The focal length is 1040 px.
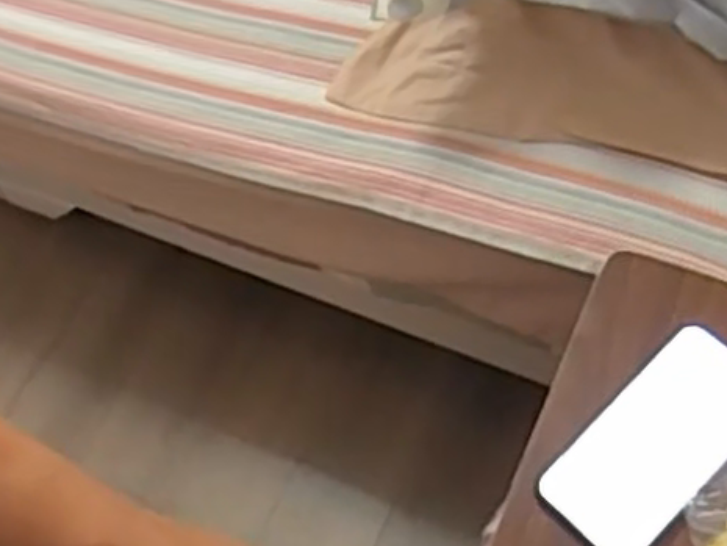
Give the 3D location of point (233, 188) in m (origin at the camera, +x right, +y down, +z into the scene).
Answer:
(-0.115, -0.075, 0.913)

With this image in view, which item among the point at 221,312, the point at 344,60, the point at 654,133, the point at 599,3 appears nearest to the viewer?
the point at 599,3

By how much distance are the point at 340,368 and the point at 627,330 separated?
76.4cm

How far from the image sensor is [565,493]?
2.087ft

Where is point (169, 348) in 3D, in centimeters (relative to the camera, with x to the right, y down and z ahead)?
(-28.3, 10.9, 151.8)

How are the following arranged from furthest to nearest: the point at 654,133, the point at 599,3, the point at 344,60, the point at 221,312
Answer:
the point at 221,312 → the point at 344,60 → the point at 654,133 → the point at 599,3

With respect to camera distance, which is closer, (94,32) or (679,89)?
(679,89)

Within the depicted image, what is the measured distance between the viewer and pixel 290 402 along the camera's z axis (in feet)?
4.767

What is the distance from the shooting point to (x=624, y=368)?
68.2 centimetres

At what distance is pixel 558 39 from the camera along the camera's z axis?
2.729 ft

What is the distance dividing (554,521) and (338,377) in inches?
31.74

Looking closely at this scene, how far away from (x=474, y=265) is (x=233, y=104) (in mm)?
259

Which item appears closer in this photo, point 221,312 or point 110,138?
point 110,138

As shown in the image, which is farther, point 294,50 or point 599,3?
point 294,50

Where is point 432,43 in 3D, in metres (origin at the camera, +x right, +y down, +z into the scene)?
(0.059, -0.197, 0.880)

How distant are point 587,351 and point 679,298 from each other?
71mm

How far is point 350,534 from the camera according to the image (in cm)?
122.5

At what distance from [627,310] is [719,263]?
0.116 metres

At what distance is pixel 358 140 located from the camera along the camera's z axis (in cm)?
87.3

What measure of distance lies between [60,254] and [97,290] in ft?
0.251

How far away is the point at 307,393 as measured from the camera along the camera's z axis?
1.444 m

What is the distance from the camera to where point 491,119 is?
0.858 metres

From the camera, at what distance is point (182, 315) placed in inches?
59.03
